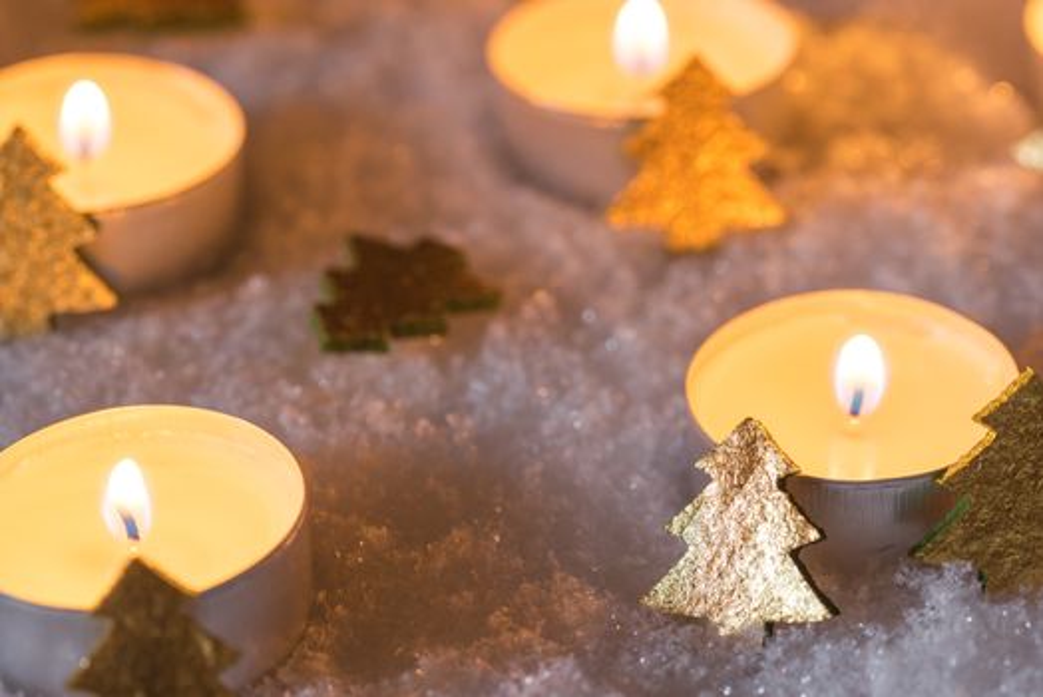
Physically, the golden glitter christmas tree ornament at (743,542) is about 1 inch in length.
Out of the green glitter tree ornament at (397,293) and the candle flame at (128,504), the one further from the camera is the green glitter tree ornament.
